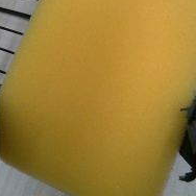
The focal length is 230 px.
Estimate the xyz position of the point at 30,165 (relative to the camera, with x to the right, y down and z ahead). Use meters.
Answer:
(-0.025, 0.025, 0.082)

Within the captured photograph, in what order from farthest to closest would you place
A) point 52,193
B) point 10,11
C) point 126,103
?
1. point 10,11
2. point 52,193
3. point 126,103

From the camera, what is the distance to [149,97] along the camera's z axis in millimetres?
79

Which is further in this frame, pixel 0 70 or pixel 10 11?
pixel 10 11

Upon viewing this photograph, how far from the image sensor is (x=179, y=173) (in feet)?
0.582

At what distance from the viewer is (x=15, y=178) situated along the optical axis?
0.176 metres

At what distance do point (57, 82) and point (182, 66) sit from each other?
0.043 metres

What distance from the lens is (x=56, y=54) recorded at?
0.079m

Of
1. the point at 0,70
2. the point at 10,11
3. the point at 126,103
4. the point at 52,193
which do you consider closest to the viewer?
the point at 126,103

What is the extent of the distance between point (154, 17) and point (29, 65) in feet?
0.154

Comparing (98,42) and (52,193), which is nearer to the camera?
(98,42)

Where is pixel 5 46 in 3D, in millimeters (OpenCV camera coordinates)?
(-92, -51, 213)

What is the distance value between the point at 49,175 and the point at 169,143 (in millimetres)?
44

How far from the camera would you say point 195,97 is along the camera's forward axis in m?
0.088

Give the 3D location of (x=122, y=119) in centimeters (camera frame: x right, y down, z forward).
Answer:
(0.8, 0.7, 7.9)

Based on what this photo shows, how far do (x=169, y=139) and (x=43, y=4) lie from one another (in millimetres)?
68

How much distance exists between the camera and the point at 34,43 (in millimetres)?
81

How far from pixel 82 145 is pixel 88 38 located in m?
0.037

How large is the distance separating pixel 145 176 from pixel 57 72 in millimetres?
47

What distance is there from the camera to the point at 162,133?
0.082 metres

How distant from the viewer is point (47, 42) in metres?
0.080

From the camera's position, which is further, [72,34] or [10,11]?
[10,11]

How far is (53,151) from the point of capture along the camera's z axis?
80mm
